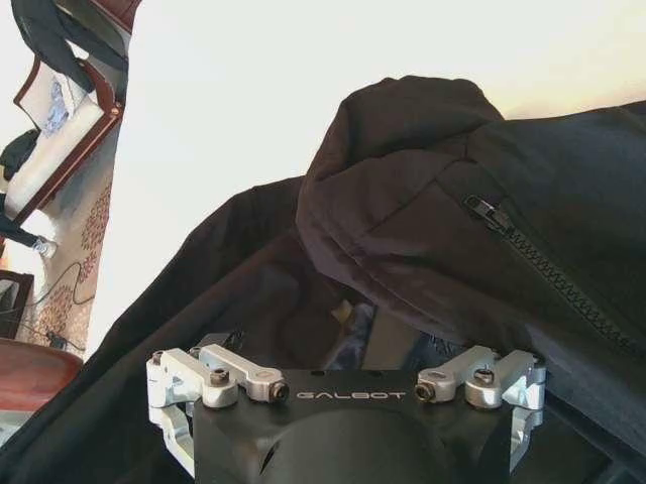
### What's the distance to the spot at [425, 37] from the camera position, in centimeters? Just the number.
34.4

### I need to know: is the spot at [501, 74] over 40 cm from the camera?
No.

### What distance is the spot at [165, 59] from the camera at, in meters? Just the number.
0.822

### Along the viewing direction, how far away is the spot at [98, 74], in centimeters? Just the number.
239.8

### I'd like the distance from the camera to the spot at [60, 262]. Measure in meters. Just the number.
2.790

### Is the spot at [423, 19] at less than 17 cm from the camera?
No.

